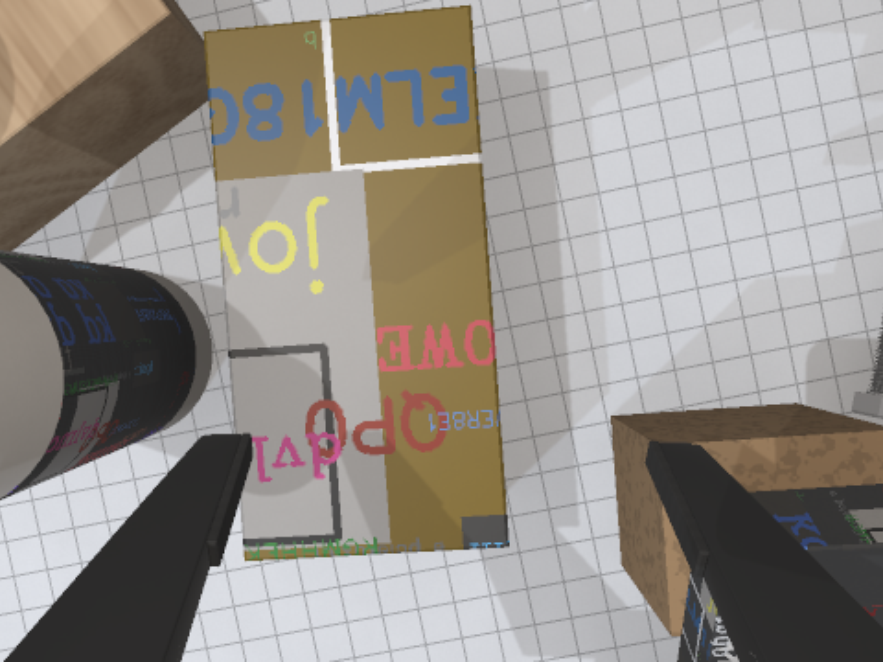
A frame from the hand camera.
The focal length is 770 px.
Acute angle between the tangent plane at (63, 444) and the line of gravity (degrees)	0 deg
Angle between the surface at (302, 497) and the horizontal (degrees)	0 deg
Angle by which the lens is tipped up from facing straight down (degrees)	1 deg
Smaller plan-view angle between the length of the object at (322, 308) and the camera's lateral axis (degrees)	86 deg
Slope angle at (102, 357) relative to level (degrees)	90 deg
